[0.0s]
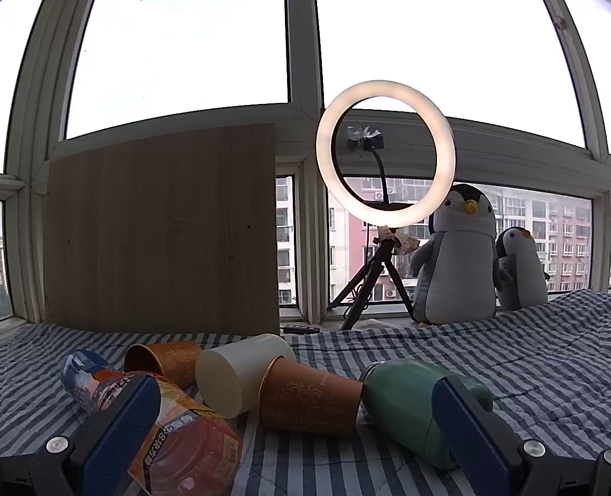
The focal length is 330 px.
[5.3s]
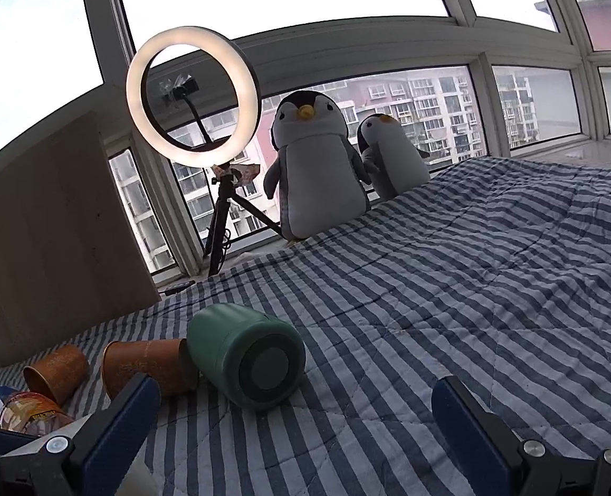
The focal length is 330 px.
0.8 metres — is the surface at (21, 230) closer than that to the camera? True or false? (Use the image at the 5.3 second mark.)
True
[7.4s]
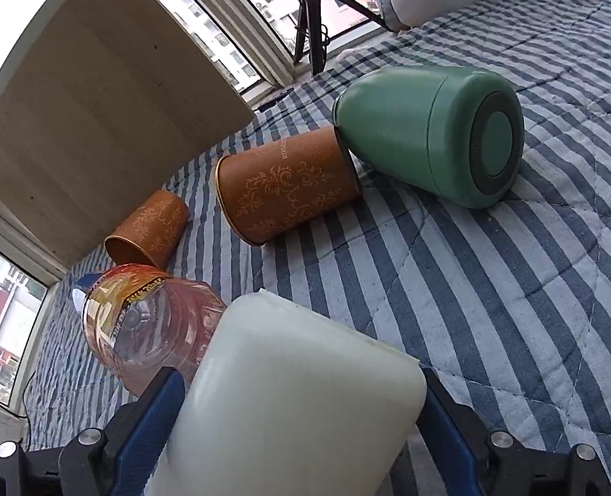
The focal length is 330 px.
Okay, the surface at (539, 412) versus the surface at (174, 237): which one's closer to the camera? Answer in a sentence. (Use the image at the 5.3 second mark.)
Comparing how far the surface at (539, 412) and the surface at (174, 237) are from the camera, the nearer is the surface at (539, 412).
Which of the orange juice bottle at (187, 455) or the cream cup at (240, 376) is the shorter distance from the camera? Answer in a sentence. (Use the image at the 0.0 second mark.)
Between the orange juice bottle at (187, 455) and the cream cup at (240, 376), the one closer to the camera is the orange juice bottle.
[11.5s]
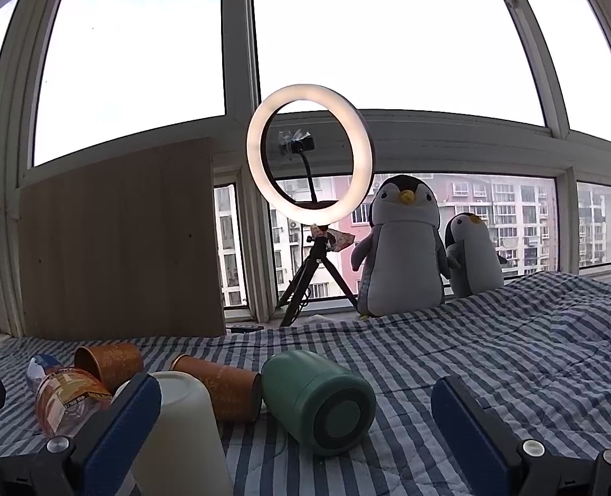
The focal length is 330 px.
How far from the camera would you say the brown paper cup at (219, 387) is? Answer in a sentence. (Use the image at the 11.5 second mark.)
Seen from the camera, the brown paper cup at (219, 387) lies at a depth of 0.279 metres.
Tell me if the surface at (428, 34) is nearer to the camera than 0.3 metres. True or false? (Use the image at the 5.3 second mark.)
False
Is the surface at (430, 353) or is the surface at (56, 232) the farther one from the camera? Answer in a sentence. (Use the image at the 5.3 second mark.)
As for the surface at (430, 353) and the surface at (56, 232), the farther away is the surface at (56, 232).
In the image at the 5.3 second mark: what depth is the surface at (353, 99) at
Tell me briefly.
The depth at the surface at (353, 99) is 0.715 metres.
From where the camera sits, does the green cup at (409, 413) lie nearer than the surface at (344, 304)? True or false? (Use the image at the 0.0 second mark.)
True
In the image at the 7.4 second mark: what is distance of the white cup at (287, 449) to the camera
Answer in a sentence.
Along the camera's viewing axis, the white cup at (287, 449) is 0.069 metres out.
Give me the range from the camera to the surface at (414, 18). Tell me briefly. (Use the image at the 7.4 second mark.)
The surface at (414, 18) sits 0.392 metres from the camera.
